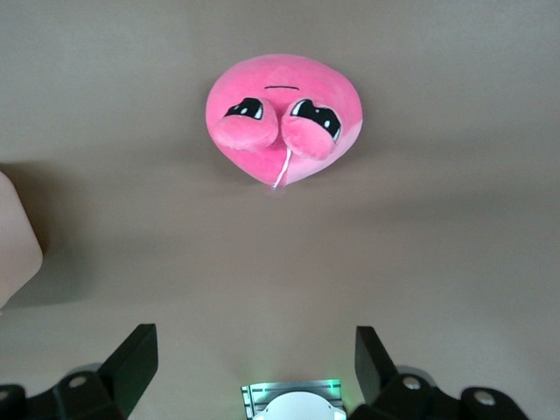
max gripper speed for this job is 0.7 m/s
Camera view: the toy at pixel (284, 118) left or right of the gripper? Answer in JSON.
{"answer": "right"}
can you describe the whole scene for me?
a pink plush with big black and white eyes and a thin white string sits on a smooth greyish surface. part of a pale, rounded object pokes in from the left edge. along the bottom are two black gripper fingers with a white rounded part and a greenish glow between them.
In the wrist-mounted camera's frame, is an up or a down shift needed to point at the toy at pixel (284, 118)? Answer in JSON.
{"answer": "up"}
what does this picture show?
a pink plush toy with a cartoon face lies on a plain grey surface, with black gripper parts at the bottom of the view.
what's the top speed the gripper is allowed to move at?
the gripper's top speed is 0.7 m/s.
I need the approach-axis distance from the fingertips to the toy at pixel (284, 118). Give it in centimeters. Answer in JSON.
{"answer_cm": 16.3}
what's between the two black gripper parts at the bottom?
a white rounded part with a greenish glow behind it is between them.
